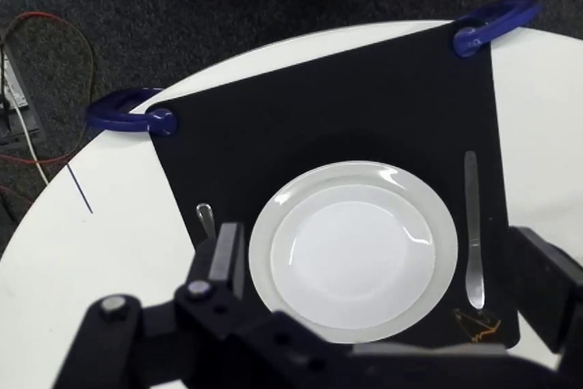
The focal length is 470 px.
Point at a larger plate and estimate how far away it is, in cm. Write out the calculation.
Position in the image: (260, 255)
Endpoints: (267, 202), (442, 296)
Span in pixels = √((442 - 267)² + (296 - 202)²) = 199 px
True span ≈ 24.1 cm
Depth = focal length · true span / span in pixels = 470 · 24.1 / 199 = 56.9 cm
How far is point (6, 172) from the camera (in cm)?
140.2
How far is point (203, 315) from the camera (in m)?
0.105
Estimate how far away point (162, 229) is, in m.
0.565
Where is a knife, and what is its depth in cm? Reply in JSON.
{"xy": [473, 231], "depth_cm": 55.5}
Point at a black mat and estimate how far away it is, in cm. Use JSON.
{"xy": [325, 107], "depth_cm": 50.5}
